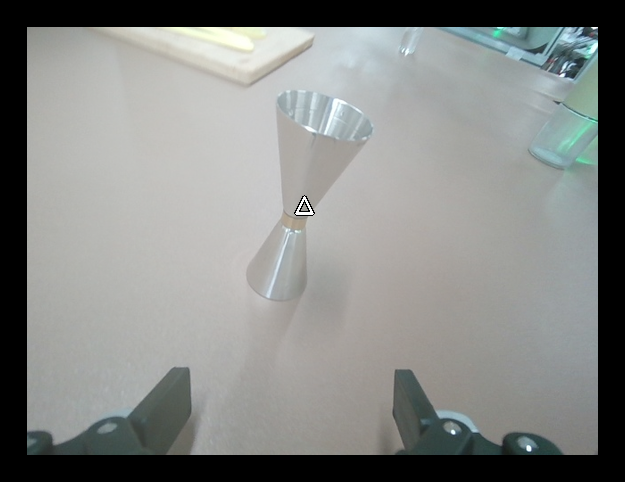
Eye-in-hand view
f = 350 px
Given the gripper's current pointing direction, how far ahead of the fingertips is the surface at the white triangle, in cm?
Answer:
Roughly 2.1 cm.
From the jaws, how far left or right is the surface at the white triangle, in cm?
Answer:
Right: 0.4 cm.
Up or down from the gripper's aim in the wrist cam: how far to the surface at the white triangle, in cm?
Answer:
Up: 8.1 cm.
